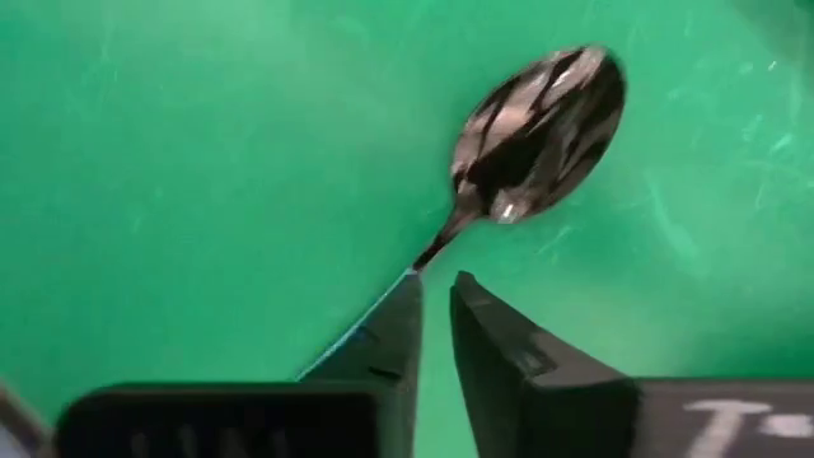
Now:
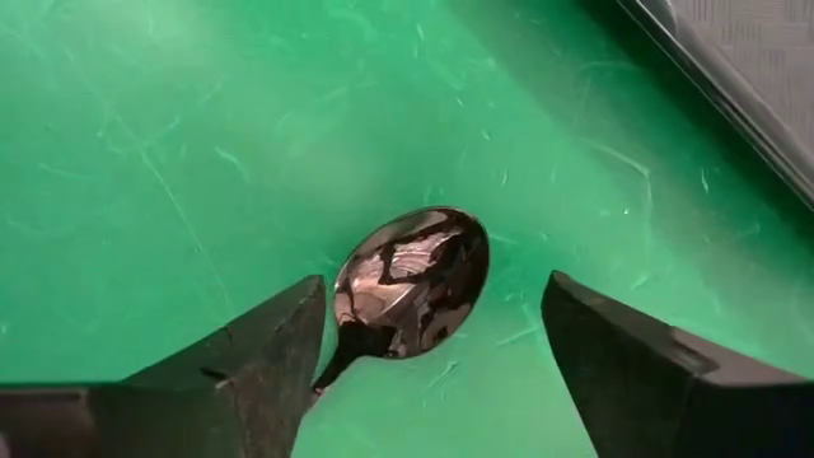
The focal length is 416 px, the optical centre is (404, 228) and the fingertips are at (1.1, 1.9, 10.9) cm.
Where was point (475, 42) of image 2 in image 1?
out of view
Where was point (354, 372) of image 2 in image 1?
[464, 238]
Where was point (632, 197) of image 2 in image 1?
[784, 49]
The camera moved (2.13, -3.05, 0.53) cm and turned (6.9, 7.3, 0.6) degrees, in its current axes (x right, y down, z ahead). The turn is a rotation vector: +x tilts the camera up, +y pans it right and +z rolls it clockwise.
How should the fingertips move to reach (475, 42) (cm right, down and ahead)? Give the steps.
Match in image 1: out of view, so can't triangulate
Estimated depth ≈ 14.3 cm
Right of the camera = (x − centre x) × depth / focal length = (475 − 404) × 14.3 / 416 = 2.4 cm
Down from the camera = (y − centre y) × depth / focal length = (42 − 228) × 14.3 / 416 = -6.4 cm
From the fingertips = (right, down, depth) − fingertips = (2.4, -6.4, 14.3) − (1.1, 1.9, 10.9) = (1.3, -8.3, 3.4) cm
Between the fingers? no
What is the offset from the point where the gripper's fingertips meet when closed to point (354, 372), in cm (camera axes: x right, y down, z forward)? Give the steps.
Match in image 1: (464, 238)
Lens distortion: small
Corrected for the turn = (464, 238) rotated by (-6.9, -7.3, -0.6) degrees = (411, 288)
Disparity in y = 288 − 372 = -84 px
Pixels from centre = 288 − 228 = 60 px
Depth = (focal length × move down − pixels from centre × move ahead) / disparity = (416 × (-3.05) − 60 × 0.53) / (-84) = (-1268.8 − 31.8) / (-84) = -1300.6 / (-84) = 15.5 cm
Right of the camera = (x − centre x) × depth / focal length = (354 − 404) × 15.5 / 416 = -1.9 cm
Down from the camera = (y − centre y) × depth / focal length = (372 − 228) × 15.5 / 416 = 5.4 cm
From the fingertips = (right, down, depth) − fingertips = (-1.9, 5.4, 15.5) − (1.1, 1.9, 10.9) = (-3.0, 3.5, 4.6) cm
Between the fingers? no
